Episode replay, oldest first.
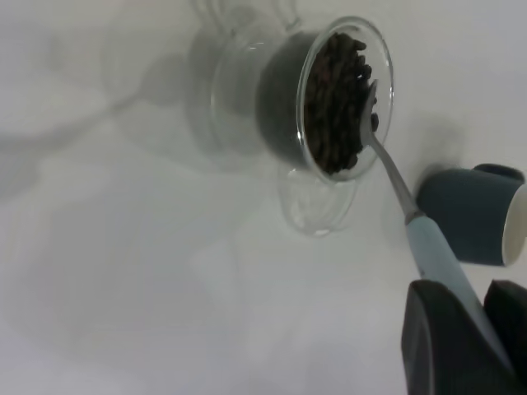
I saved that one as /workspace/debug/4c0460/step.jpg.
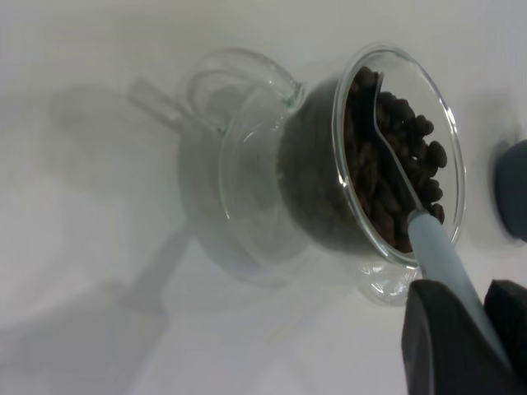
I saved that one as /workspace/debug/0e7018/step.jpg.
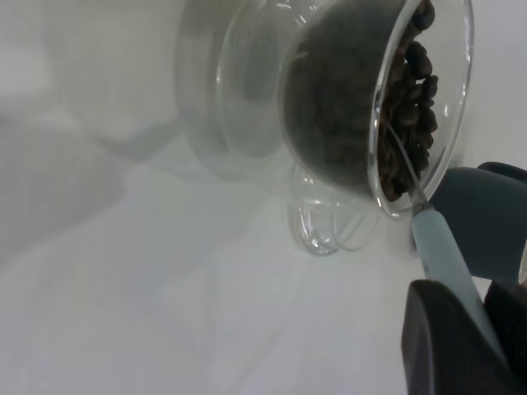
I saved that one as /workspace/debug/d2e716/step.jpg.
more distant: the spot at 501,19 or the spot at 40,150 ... The spot at 501,19
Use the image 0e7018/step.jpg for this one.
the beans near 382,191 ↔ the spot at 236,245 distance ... 3.2 inches
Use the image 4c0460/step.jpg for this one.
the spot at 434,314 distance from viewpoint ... 4.2 inches
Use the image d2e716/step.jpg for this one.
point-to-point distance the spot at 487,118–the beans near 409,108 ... 17.3 inches
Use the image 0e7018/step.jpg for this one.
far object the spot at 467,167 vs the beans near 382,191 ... The spot at 467,167
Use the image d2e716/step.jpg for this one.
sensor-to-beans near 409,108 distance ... 7.5 inches
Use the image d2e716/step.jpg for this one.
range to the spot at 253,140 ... 9.8 inches
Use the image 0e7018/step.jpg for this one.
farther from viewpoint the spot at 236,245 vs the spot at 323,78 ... The spot at 323,78
